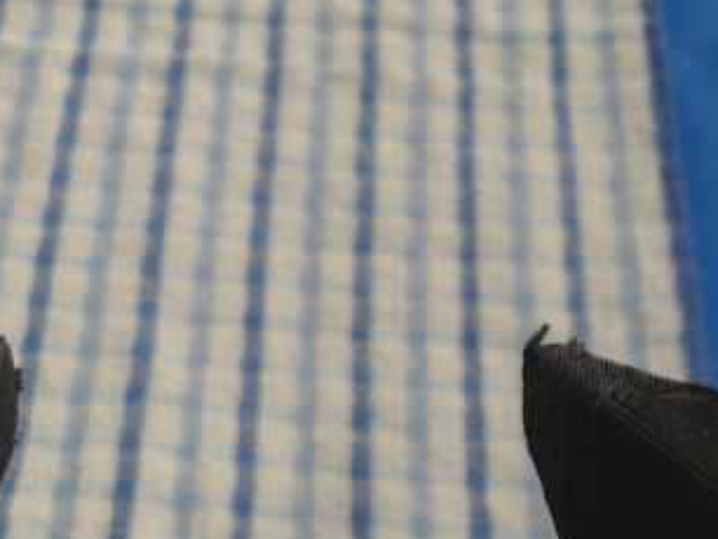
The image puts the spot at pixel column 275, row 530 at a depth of 0.323 meters.
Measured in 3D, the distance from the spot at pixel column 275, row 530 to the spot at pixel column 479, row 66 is 0.155 meters.
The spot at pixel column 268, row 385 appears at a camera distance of 0.347 meters.
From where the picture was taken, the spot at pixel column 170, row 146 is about 0.389 meters away.
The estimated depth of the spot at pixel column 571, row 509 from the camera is 0.150 meters.
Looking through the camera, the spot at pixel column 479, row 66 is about 0.416 meters away.
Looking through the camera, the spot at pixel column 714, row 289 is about 0.375 meters away.
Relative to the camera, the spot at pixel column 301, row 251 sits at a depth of 0.371 meters.
